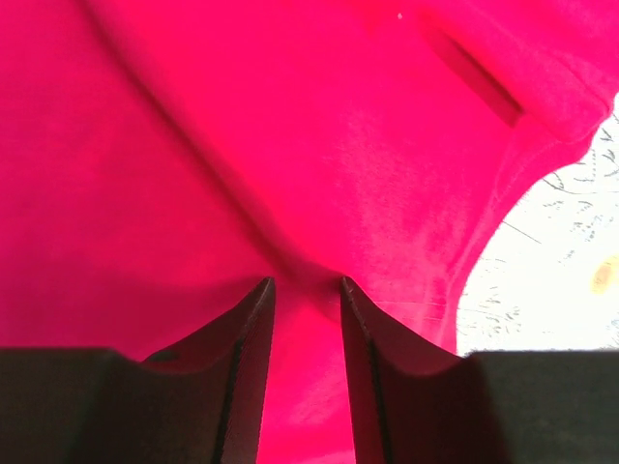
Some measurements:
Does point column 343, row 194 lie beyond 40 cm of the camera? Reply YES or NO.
NO.
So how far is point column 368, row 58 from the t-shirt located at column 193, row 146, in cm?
7.1 cm.
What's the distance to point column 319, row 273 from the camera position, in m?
0.157 m.
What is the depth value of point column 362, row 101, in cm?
14.2 cm.
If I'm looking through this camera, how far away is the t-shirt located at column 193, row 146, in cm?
12.3 cm.
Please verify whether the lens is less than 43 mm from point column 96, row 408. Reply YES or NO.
YES.
